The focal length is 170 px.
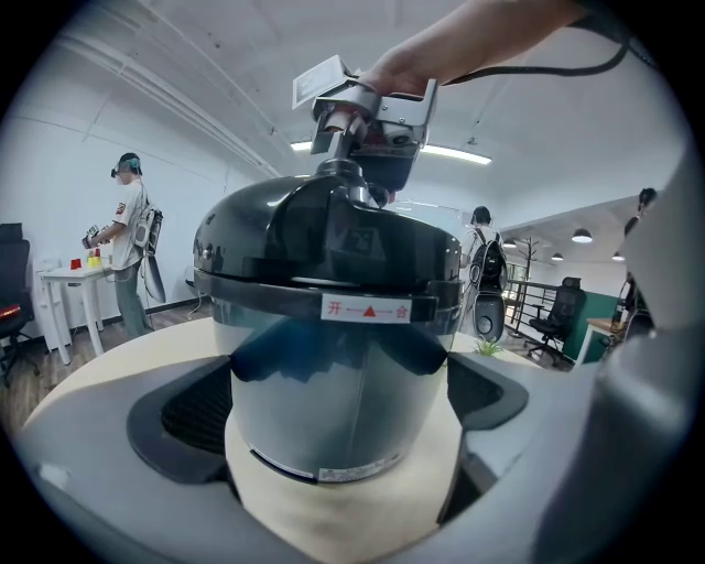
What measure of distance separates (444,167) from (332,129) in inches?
179.99

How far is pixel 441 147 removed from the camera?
201.1 centimetres

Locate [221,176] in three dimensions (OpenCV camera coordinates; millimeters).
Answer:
(-2398, -1958, 2377)

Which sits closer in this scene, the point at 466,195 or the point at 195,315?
the point at 195,315

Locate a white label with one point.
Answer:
[369, 310]

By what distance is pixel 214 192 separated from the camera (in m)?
2.313

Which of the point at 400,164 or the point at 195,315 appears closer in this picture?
the point at 400,164

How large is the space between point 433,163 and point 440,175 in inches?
13.35

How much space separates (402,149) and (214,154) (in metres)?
3.778

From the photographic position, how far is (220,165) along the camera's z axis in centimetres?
228.0

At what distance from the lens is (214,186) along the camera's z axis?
2282 millimetres

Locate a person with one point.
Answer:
(130,237)

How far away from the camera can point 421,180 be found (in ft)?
10.947

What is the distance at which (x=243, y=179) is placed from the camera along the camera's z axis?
2.938 meters

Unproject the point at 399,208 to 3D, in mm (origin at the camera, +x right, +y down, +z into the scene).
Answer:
(1149, -1630, 3524)

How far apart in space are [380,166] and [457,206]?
4.280 metres

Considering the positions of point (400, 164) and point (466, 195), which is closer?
point (400, 164)

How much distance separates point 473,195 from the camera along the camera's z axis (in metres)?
3.167

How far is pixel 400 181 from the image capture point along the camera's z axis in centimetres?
19.6
